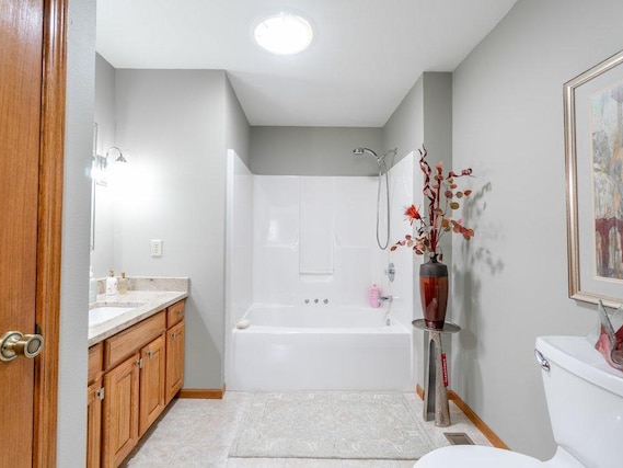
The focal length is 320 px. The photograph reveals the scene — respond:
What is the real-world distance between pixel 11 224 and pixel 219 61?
79.7 inches

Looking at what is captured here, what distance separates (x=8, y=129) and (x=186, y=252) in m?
1.77

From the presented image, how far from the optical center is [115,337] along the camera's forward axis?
59.0 inches

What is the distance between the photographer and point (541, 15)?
1.57 meters

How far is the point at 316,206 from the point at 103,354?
2.58 metres

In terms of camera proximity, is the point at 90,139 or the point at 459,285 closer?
the point at 90,139

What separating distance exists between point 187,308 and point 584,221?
2.38 metres

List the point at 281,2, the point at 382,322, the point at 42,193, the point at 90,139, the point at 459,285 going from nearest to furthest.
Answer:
the point at 42,193 < the point at 90,139 < the point at 281,2 < the point at 459,285 < the point at 382,322

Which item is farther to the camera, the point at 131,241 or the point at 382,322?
the point at 382,322

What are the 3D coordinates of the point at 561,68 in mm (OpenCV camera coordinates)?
(1126, -746, 1463)

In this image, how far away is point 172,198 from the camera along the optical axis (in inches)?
94.8

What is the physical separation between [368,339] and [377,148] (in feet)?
7.02

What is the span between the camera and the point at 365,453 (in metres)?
1.81

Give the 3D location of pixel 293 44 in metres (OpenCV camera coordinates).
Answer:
(-0.11, -1.23, 2.07)

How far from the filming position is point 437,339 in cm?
209

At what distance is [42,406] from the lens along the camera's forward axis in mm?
764

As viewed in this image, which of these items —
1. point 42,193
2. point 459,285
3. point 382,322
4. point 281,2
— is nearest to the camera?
point 42,193

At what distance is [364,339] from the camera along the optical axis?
2534 mm

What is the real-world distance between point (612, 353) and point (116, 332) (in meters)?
1.85

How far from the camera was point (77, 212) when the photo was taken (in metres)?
0.90

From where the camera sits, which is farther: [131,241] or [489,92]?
[131,241]

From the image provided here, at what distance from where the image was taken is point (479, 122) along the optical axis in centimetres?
210

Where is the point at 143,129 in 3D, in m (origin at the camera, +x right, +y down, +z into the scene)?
(-1.27, -0.79, 2.41)
